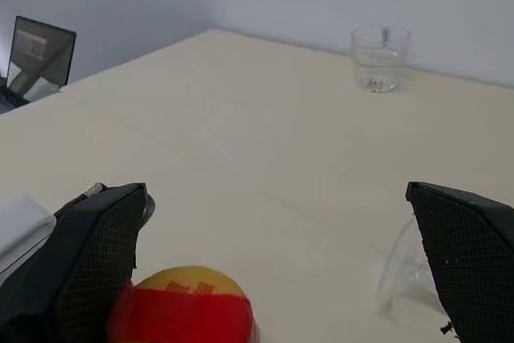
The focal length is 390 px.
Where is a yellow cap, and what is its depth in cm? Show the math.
Location: (185, 319)
Edges: (107, 330), (257, 330)
Span in pixels = 257 − 107 = 150 px
Real span ≈ 3.1 cm
Distance from the camera = focal length × real span ÷ span in pixels = 390 × 3.1 ÷ 150 = 8.1 cm
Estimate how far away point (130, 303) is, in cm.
7.5
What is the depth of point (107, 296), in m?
0.074
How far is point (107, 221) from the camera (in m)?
0.077
